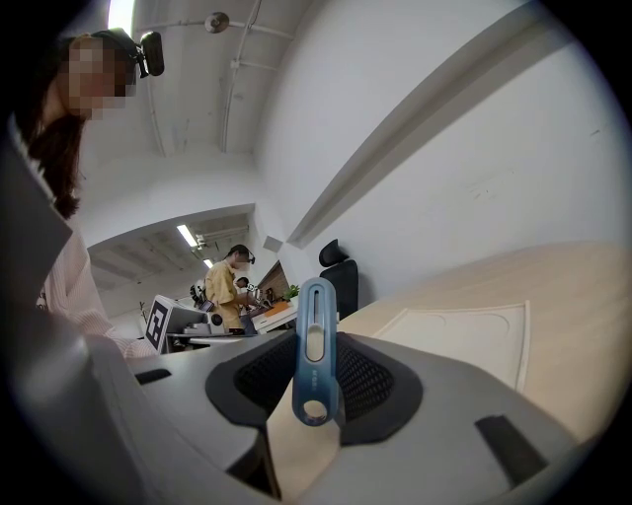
nearest pick (pixel (420, 160), pixel (408, 345)): pixel (408, 345)
less depth (pixel (197, 196) vs pixel (361, 261)): pixel (361, 261)
distance camera to pixel (350, 214): 1052 mm
real distance pixel (197, 196) to pixel (408, 345): 2285 mm
pixel (311, 236) distance from lens: 1559 mm
depth of pixel (354, 205): 999 mm
